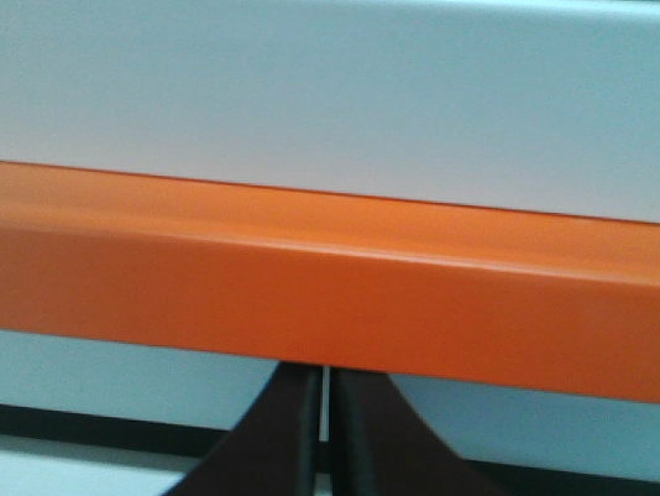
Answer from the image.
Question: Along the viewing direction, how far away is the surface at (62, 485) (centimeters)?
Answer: Roughly 15.8 cm.

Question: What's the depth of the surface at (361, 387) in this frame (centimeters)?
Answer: Roughly 10.0 cm.

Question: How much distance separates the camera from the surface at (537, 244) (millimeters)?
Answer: Roughly 101 mm.

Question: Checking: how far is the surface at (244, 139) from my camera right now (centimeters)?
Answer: Roughly 11.3 cm.

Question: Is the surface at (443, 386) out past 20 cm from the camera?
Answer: No.

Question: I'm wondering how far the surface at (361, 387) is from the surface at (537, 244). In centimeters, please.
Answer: Roughly 3.7 cm.

